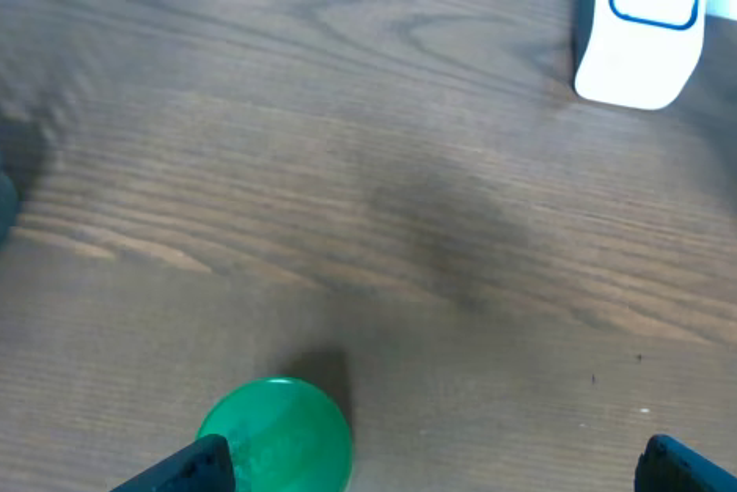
The side offset from the fingertips to the green disc at (278, 422) works out to 6.3 cm left.
To be level with the green disc at (278, 422), the gripper must still advance 9.5 cm.
